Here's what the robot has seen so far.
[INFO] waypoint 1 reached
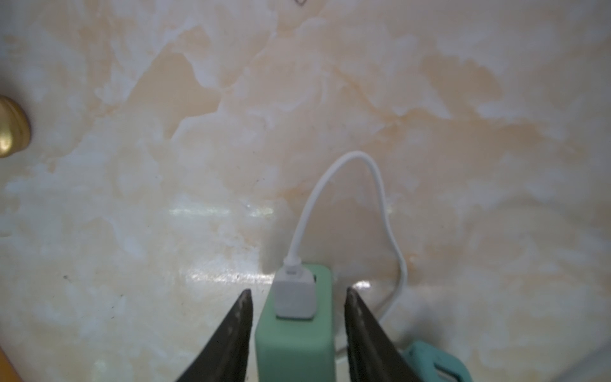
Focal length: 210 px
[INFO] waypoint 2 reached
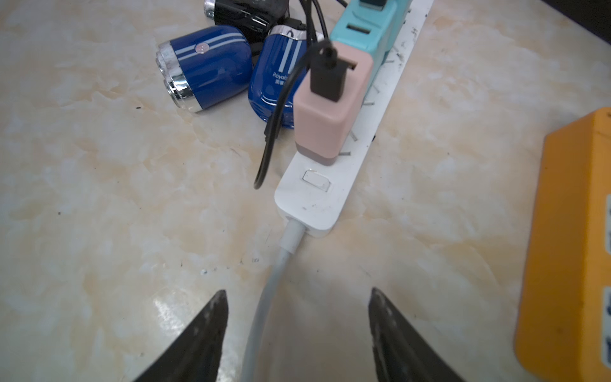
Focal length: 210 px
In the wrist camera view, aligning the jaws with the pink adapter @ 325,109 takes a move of 1.1 cm right and 7.3 cm up.
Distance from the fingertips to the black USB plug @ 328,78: 9.0 cm.
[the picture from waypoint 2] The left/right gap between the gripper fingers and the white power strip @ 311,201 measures 0.6 cm right.
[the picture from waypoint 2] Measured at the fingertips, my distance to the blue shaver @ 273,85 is 12.9 cm.
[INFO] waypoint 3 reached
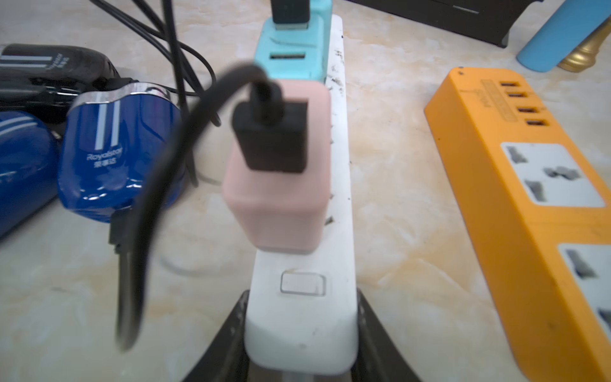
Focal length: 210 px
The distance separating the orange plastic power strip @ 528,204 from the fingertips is 11.0 cm.
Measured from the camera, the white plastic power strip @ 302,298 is 7.9 cm away.
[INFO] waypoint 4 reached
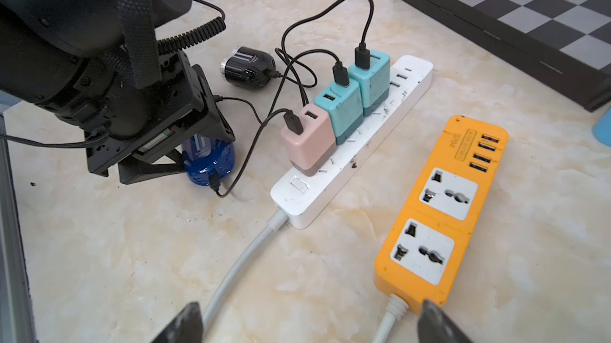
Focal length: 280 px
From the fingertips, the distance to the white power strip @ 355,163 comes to 19.1 cm.
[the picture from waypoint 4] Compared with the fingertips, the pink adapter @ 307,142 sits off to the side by 0.4 cm left.
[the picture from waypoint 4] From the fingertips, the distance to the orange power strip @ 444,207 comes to 15.7 cm.
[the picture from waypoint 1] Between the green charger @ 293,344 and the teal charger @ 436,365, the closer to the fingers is the green charger.
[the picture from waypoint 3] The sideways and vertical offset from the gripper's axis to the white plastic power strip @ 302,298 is 0.1 cm right and 1.7 cm up.
